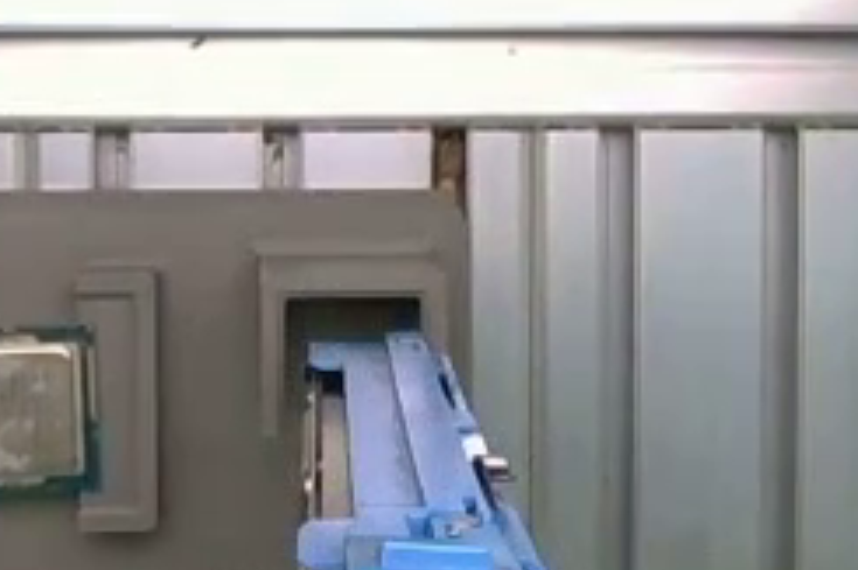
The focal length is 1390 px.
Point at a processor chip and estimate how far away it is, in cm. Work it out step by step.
Pixel: (8, 386)
Endpoints: (10, 328), (15, 493)
Apparent size = √((15 − 10)² + (493 − 328)²) = 165 px
True size ≈ 3.7 cm
Depth = focal length × true size ÷ apparent size = 1390 × 3.7 ÷ 165 = 31.2 cm
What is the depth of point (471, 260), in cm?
33.1
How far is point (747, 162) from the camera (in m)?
0.333
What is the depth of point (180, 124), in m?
0.328
